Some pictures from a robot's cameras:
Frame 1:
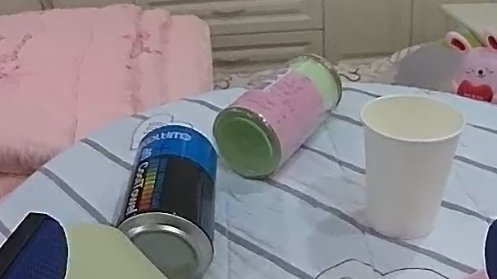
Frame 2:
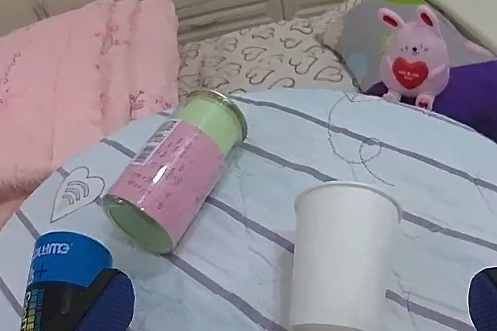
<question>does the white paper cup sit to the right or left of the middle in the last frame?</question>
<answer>right</answer>
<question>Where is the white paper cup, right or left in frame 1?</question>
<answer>right</answer>
